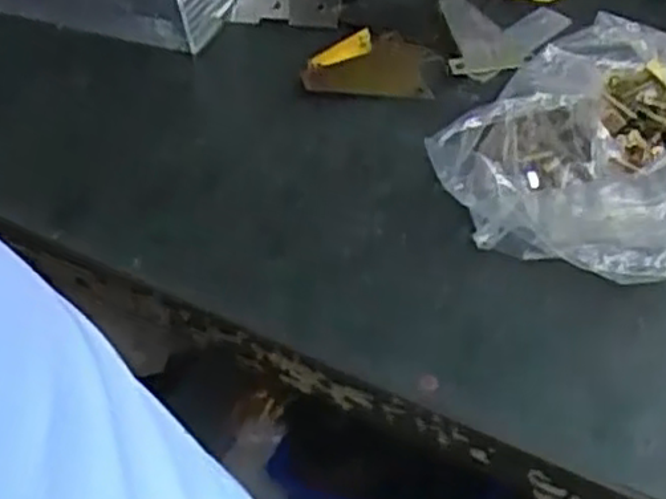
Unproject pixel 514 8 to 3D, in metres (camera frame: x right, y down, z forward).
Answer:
(0.140, -0.187, 0.669)

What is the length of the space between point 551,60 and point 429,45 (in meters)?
0.118

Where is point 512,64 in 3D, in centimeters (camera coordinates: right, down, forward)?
(12.9, -13.3, 62.2)

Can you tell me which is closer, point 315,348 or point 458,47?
point 315,348

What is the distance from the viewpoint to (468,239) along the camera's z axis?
51.7 cm

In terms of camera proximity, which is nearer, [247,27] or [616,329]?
[616,329]

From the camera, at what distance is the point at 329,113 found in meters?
0.627

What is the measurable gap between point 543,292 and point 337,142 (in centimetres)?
19.2

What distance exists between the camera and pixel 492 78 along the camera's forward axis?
618mm

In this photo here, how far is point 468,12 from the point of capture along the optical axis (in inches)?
26.29

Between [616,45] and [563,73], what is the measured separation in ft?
0.128

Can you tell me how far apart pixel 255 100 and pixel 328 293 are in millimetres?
197

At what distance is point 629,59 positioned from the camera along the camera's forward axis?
54.8 cm

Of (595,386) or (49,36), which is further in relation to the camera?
(49,36)

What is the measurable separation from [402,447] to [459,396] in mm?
311

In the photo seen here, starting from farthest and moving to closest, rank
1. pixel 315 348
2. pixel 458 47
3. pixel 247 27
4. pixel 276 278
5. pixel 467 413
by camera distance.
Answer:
pixel 247 27, pixel 458 47, pixel 276 278, pixel 315 348, pixel 467 413

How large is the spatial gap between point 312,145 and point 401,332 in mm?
187

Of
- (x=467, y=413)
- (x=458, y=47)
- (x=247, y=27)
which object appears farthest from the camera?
(x=247, y=27)

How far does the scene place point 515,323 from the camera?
0.477 m

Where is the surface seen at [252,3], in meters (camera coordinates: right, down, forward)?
(-0.065, -0.199, 0.722)

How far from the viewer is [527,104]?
52.6cm

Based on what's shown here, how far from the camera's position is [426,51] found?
0.655 metres

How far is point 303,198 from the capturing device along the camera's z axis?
0.621m
